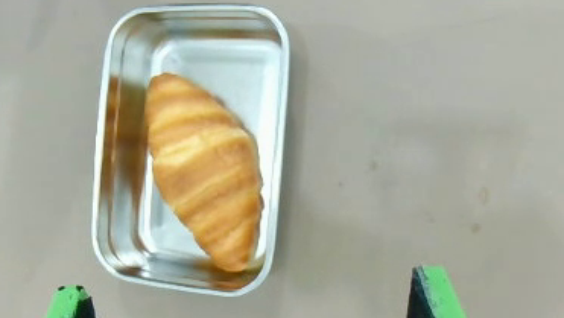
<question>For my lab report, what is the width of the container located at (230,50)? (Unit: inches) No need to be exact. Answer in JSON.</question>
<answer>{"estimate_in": 5}</answer>
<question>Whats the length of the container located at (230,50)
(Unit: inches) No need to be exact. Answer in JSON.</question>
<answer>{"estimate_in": 8}</answer>
